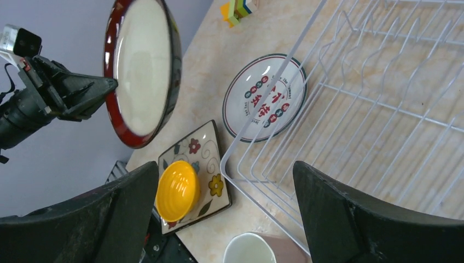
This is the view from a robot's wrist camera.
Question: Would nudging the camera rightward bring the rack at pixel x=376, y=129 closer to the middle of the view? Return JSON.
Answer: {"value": "yes"}

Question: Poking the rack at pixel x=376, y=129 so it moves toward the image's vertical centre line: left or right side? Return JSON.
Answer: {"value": "right"}

